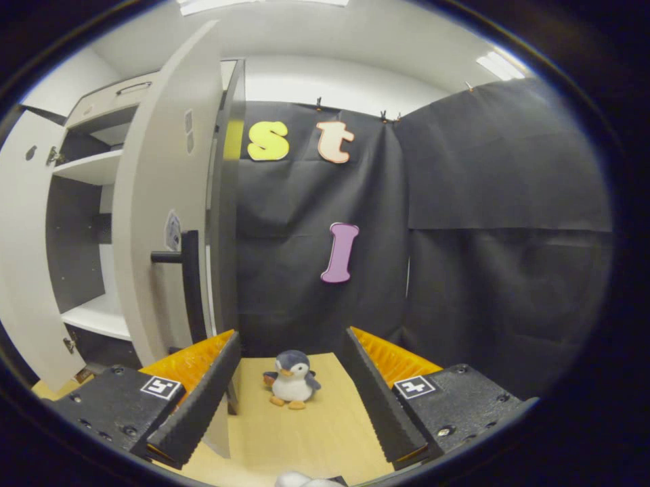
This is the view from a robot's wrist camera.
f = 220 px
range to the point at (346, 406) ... 517 mm.
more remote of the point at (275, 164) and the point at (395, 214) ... The point at (395, 214).
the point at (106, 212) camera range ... 393 mm.
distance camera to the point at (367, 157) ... 942 mm.
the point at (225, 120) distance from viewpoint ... 303 mm.
